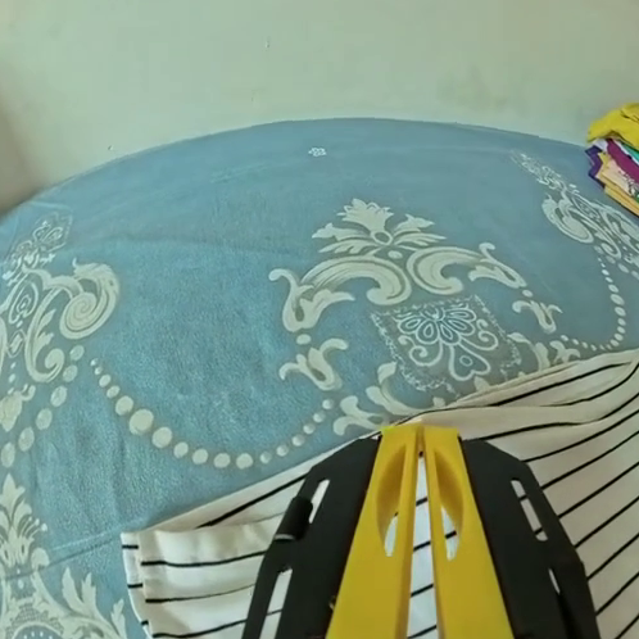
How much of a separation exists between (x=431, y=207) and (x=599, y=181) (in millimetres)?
611

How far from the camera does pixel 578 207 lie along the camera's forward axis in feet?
2.13

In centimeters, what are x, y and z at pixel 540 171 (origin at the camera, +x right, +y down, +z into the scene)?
(48.2, -39.1, 74.2)

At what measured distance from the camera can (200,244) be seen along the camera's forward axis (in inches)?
19.57

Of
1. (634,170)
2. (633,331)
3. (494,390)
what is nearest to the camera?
(494,390)

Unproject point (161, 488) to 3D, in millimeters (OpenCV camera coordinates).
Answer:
(-149, 135, 290)

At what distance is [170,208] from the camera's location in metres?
0.56

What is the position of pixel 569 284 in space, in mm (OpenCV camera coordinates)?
(365, -78, 468)

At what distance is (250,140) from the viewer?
71.0cm

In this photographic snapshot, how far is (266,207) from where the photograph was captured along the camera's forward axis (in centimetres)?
54.9

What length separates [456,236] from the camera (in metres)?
0.52

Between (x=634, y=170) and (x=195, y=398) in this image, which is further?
(x=634, y=170)

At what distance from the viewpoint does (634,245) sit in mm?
587

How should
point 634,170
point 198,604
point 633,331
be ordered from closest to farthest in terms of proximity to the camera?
1. point 198,604
2. point 633,331
3. point 634,170

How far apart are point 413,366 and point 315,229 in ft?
0.82

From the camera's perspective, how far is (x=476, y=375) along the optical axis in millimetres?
354

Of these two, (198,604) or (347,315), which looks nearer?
(198,604)

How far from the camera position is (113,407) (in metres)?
0.35

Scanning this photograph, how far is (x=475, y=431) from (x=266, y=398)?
0.20m

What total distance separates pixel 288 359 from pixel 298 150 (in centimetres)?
46.9

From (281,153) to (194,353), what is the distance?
0.45 m

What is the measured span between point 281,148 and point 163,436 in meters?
0.56
